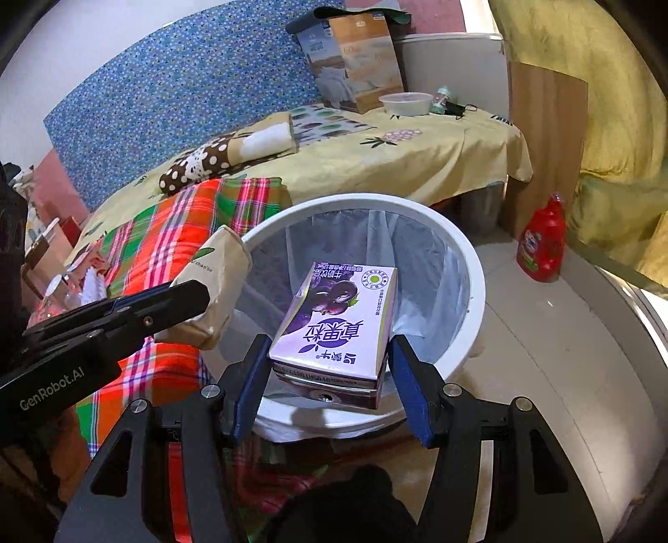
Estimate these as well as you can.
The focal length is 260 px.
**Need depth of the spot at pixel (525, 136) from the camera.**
The spot at pixel (525, 136) appears at a camera distance of 56.3 centimeters.

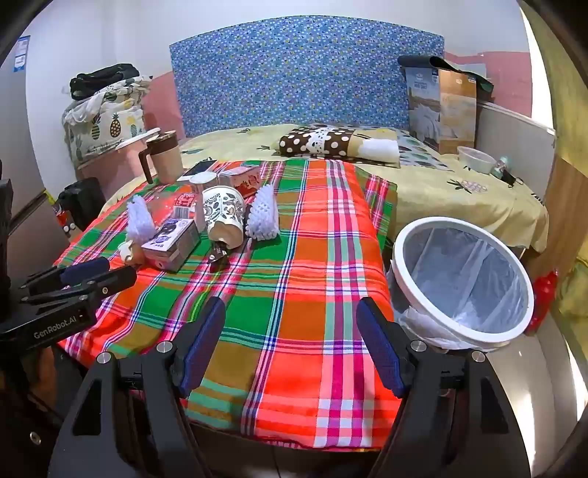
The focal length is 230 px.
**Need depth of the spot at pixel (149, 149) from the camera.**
The spot at pixel (149, 149) appears at a camera distance of 45.8 centimeters.

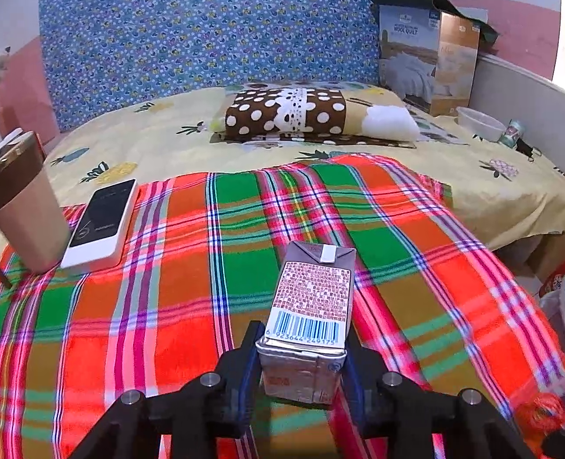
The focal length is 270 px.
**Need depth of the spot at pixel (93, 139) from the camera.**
The spot at pixel (93, 139) appears at a camera distance of 75.4 centimeters.

